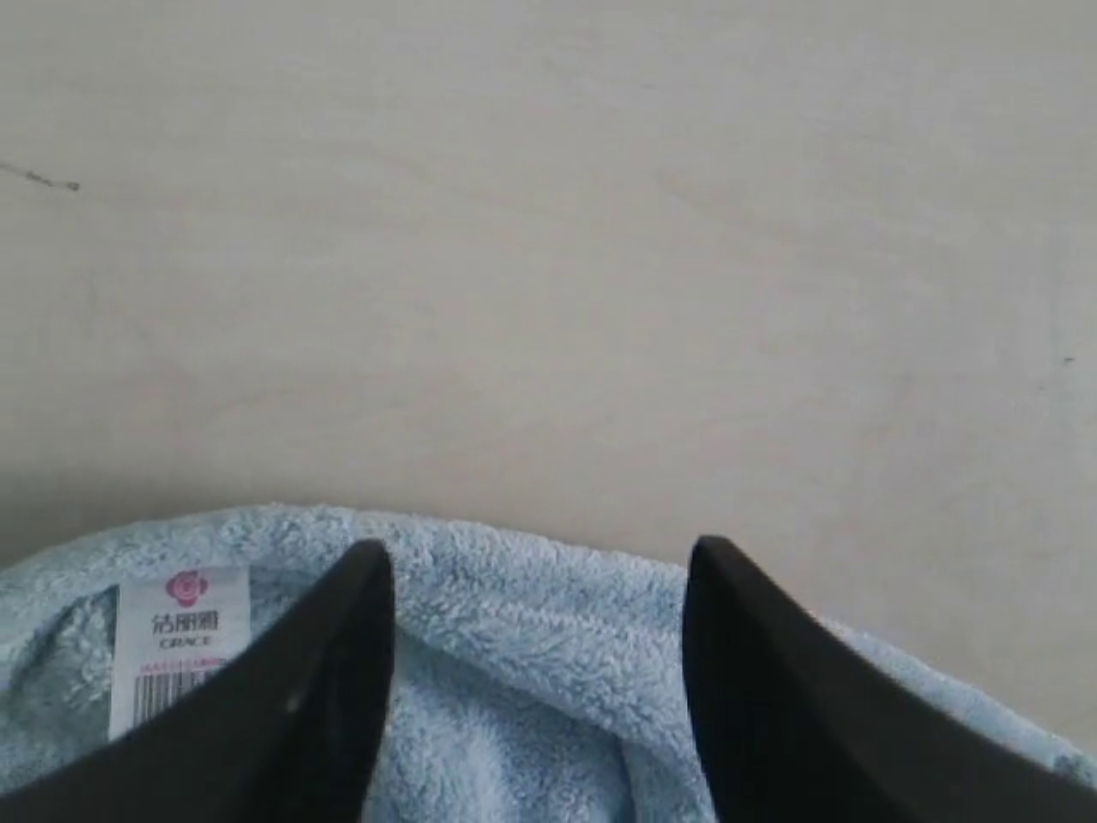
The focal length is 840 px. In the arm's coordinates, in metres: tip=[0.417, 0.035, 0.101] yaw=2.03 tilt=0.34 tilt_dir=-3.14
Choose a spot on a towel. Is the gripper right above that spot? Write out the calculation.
Towel: at (539, 698)
Where the gripper would land: (474, 471)
Offset right in the image ~ 0.016 m
Offset up in the image ~ -0.057 m
Image right, in the arm's axes = (cos(yaw), sin(yaw)) = (cos(2.03), sin(2.03)) = (-0.443, 0.896)
Image up, in the arm's axes = (-sin(yaw), cos(yaw)) = (-0.896, -0.443)
Move = offset right * image right + offset up * image up = 0.016 * (-0.443, 0.896) + (-0.057) * (-0.896, -0.443) = (0.044, 0.040) m
Goal = tip + move = (0.417, 0.035) + (0.044, 0.040) = (0.461, 0.075) m
Distance to move = sqrt(0.044**2 + 0.040**2) = 0.059 m
Lined up (within 0.02 m)? 0.059 >= 0.02, so no
